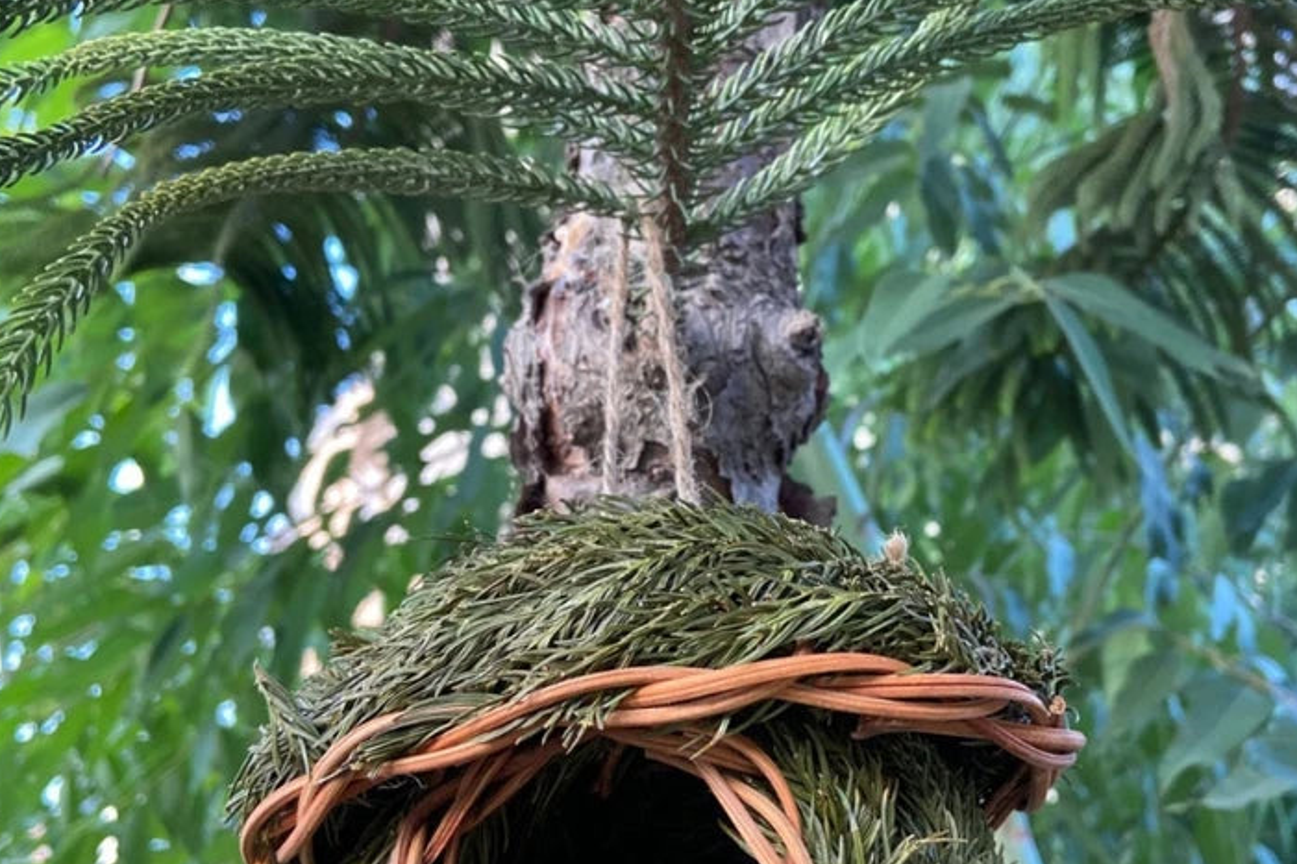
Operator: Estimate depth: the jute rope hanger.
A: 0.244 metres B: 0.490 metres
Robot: B
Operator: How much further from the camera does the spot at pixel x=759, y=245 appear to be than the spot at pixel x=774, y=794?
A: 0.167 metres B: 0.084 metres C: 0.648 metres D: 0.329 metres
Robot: A
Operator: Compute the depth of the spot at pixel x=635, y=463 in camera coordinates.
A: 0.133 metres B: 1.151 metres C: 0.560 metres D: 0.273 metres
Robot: C
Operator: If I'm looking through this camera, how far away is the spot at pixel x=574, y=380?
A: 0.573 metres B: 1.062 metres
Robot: A
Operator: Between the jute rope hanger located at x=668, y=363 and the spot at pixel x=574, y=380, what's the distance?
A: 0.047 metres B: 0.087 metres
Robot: B
